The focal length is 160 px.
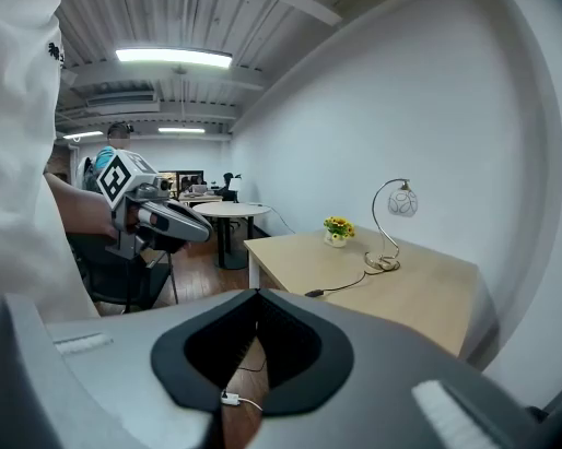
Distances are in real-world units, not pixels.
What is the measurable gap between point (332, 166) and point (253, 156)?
2140 millimetres

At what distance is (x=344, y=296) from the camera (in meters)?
0.533

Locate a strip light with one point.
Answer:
[172,57]

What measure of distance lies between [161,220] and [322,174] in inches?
67.05

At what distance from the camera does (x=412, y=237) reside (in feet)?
3.274

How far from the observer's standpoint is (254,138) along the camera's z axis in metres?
3.070

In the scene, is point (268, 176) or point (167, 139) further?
point (167, 139)

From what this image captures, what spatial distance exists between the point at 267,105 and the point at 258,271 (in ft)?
9.195

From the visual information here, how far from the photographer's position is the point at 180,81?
2071 mm

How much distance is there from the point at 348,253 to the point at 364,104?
1227mm

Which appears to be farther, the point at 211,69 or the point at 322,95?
the point at 211,69

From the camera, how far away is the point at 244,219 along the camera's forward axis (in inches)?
155.44

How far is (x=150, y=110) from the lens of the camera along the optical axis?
7.763ft

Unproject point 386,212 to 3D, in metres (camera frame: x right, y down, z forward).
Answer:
(0.799, -0.080, 1.153)

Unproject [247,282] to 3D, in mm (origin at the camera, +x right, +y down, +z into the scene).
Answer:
(-349, 627, 1710)

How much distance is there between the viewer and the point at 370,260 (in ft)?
2.450

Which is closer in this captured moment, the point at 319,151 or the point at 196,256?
the point at 319,151

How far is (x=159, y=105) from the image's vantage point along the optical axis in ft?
7.454
